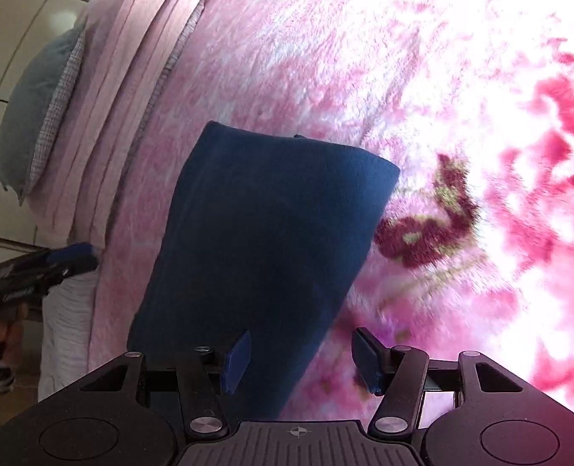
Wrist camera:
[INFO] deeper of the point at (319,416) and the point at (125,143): the point at (125,143)
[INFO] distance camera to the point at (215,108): 42.7 centimetres
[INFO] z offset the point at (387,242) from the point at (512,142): 4.5 centimetres
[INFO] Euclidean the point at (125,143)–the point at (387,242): 70.2 centimetres
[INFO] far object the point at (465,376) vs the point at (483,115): the point at (483,115)
